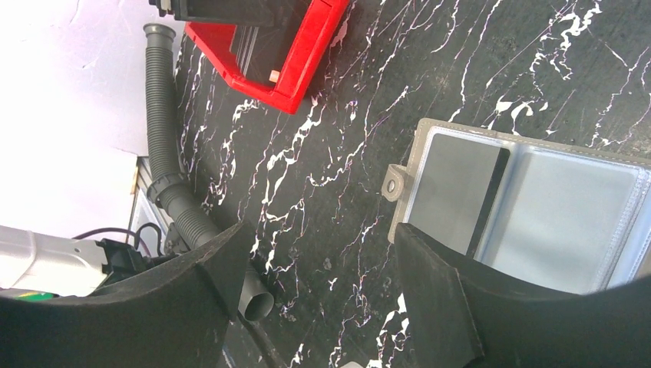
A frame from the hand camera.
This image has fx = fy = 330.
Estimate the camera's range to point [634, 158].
roughly 6.9 inches
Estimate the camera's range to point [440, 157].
roughly 9.4 inches
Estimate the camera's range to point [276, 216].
roughly 15.5 inches
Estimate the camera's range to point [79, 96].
roughly 23.5 inches
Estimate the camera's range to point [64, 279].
roughly 15.7 inches
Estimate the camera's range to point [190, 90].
roughly 22.3 inches
